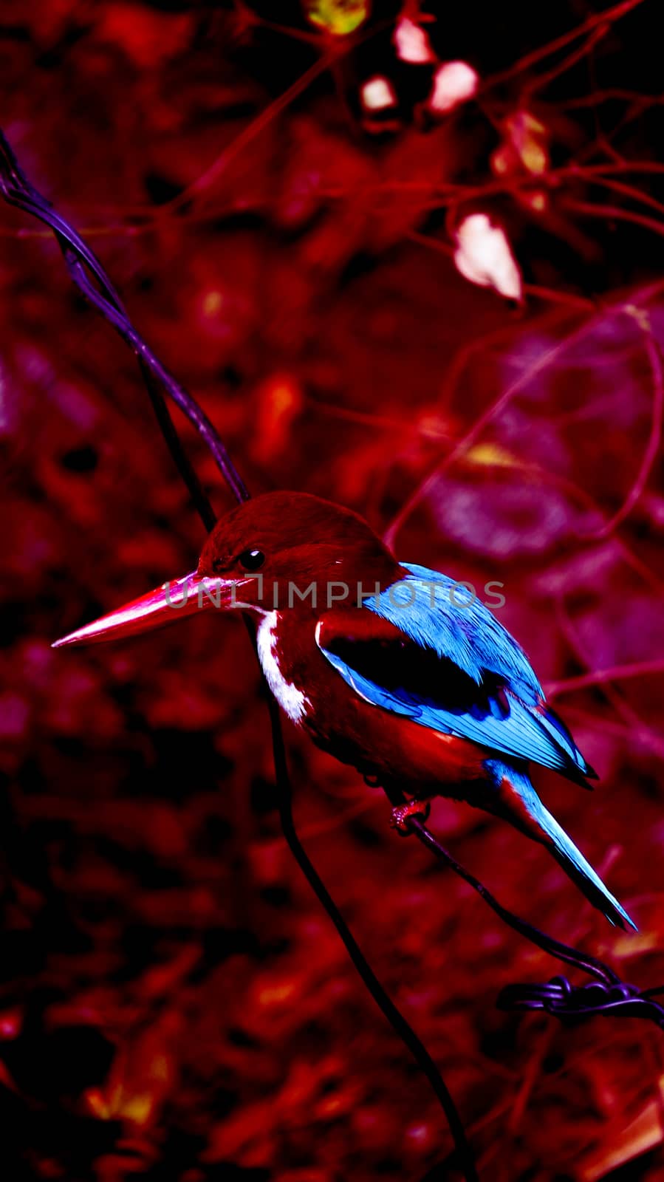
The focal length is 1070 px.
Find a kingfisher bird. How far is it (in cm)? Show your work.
Pixel: (380, 667)
Endpoints: (209, 539), (630, 922)
Apparent span = √((630 - 209)² + (922 - 539)²) = 569 px
Physical span ≈ 18.0 cm
Distance from the camera = focal length × physical span / apparent span = 1070 × 18.0 / 569 = 33.8 cm
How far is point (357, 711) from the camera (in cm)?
33.7
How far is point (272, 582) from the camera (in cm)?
33.4
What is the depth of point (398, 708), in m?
0.34
